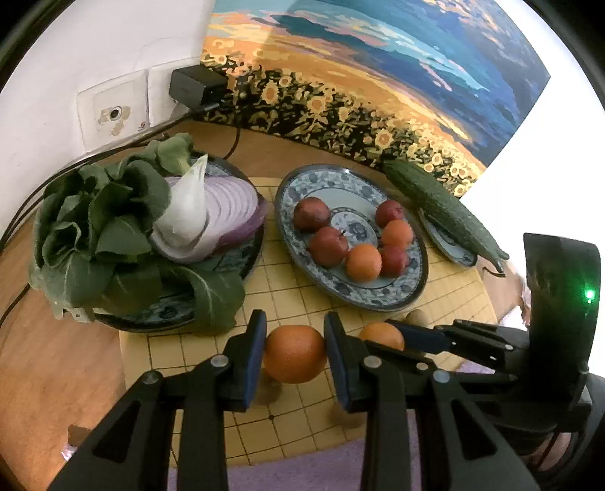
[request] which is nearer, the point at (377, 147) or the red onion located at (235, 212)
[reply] The red onion located at (235, 212).
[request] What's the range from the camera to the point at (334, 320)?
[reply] 111mm.
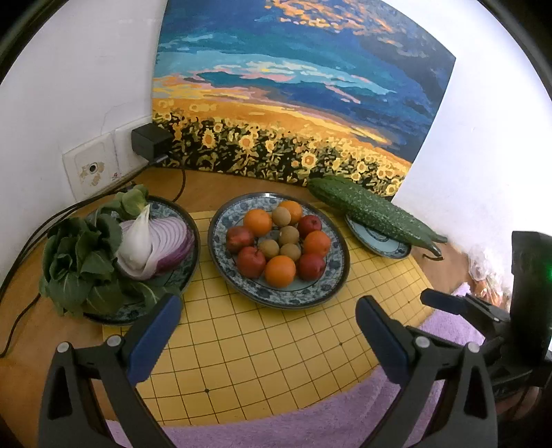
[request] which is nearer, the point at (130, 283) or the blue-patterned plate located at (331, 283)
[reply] The point at (130, 283).
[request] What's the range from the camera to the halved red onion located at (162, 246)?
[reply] 170mm.
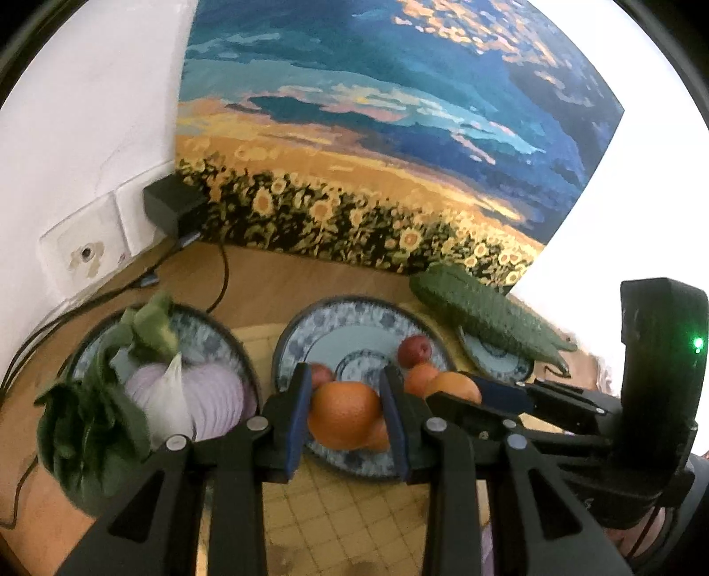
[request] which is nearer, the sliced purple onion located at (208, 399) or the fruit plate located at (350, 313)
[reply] The sliced purple onion.
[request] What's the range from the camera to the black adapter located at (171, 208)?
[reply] 197mm.
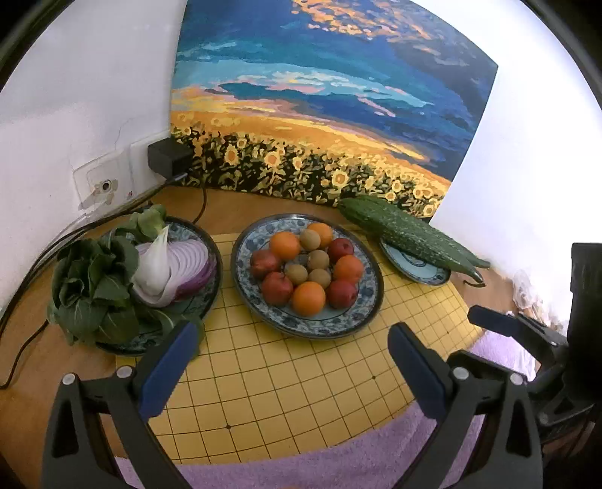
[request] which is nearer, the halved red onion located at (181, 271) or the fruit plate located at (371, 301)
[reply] The halved red onion.
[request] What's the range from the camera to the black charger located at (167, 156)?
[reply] 257mm.
